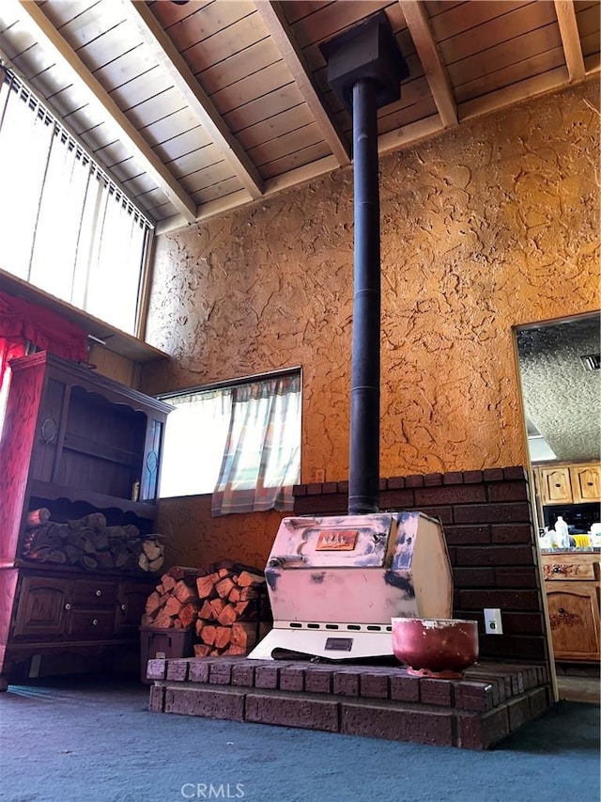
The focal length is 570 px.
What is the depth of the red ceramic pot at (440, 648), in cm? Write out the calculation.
Edge pixels: (392, 648), (478, 648)
True size ~ 26.8 cm
Apparent size = 478 - 392 = 86 px
Distance = focal length * true size / apparent size = 570 * 26.8 / 86 = 177.6 cm
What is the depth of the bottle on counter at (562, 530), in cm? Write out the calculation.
Edge pixels: (559, 516), (565, 548)
True size ~ 26.6 cm
Apparent size = sqrt((565 - 559)**2 + (548 - 516)**2) = 33 px
Distance = focal length * true size / apparent size = 570 * 26.6 / 33 = 459.5 cm
